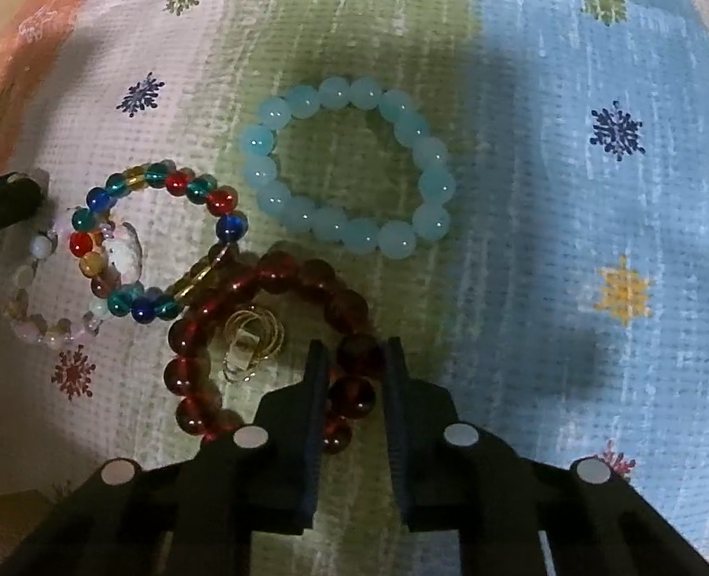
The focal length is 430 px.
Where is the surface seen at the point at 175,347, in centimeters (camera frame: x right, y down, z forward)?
(-6.0, 2.1, 13.5)

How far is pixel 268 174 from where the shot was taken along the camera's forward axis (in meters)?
0.14

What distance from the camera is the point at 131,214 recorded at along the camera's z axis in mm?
147

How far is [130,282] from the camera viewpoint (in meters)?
0.14

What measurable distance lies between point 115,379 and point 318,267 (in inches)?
3.44

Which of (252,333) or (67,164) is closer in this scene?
(252,333)

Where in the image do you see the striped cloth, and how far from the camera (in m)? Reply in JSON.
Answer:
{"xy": [569, 77], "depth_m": 0.129}

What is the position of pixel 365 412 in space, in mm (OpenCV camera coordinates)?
(3, 37, 123)

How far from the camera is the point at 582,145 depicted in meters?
0.12

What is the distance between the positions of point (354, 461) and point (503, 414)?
4.7 centimetres

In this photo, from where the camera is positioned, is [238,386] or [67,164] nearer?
[238,386]

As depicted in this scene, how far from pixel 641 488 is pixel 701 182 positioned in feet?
0.35

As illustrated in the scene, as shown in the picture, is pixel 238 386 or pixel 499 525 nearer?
pixel 499 525

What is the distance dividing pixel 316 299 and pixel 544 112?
0.326 feet

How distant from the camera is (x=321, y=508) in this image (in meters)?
0.12

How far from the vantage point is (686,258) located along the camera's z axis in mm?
114

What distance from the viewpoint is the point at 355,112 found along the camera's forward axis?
0.14m

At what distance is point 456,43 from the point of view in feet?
0.45
